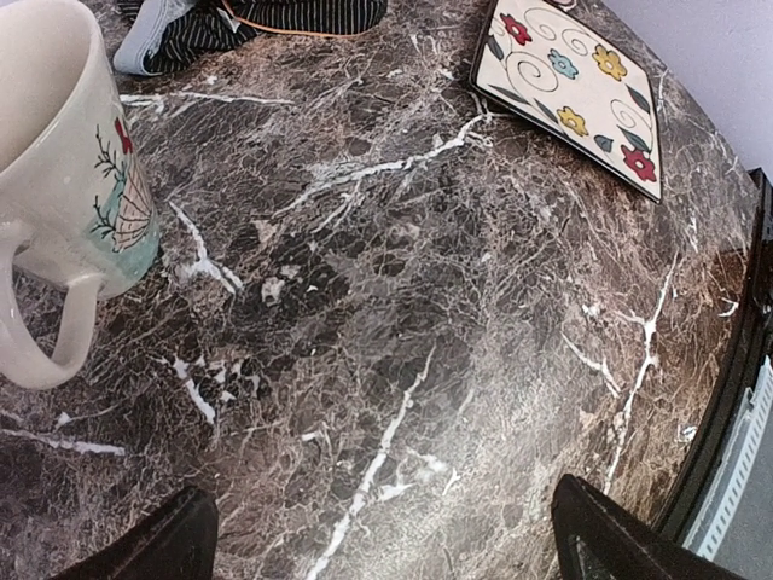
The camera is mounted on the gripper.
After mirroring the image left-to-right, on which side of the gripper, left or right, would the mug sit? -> right
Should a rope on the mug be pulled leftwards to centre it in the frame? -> no
